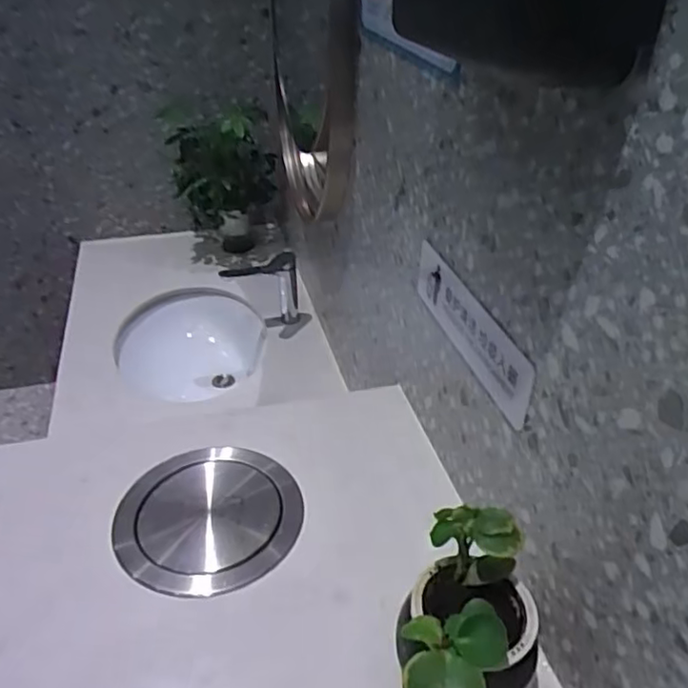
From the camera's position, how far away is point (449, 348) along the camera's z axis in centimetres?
77.6

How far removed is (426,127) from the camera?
771 millimetres

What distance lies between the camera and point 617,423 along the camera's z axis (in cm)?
47.9

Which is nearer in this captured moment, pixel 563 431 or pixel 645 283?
pixel 645 283

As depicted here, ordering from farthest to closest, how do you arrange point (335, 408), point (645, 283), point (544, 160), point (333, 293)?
point (333, 293), point (335, 408), point (544, 160), point (645, 283)

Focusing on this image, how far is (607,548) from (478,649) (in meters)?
0.132

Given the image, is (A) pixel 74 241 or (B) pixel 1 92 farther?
(A) pixel 74 241

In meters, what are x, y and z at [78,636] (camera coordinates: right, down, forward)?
(-0.276, 0.303, 0.656)

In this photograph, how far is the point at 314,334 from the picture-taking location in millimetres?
1473

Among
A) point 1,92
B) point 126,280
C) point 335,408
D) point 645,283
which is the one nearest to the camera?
point 645,283

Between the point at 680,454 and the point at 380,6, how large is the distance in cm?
68.6

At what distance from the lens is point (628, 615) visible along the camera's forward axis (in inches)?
19.59

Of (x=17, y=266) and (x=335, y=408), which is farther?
(x=17, y=266)

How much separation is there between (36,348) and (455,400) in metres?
1.566

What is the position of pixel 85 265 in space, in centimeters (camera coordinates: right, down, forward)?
(-73.9, -22.5, 180.5)

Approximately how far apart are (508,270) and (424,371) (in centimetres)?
28.4

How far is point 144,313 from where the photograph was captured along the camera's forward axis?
167.3 cm

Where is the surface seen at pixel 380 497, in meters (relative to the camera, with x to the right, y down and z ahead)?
(0.046, 0.191, 0.785)

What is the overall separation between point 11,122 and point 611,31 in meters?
1.430

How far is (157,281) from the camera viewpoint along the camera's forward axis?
176.0 cm

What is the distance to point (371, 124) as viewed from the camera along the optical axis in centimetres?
98.9

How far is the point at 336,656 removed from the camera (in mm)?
635

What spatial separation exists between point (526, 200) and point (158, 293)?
134.0cm
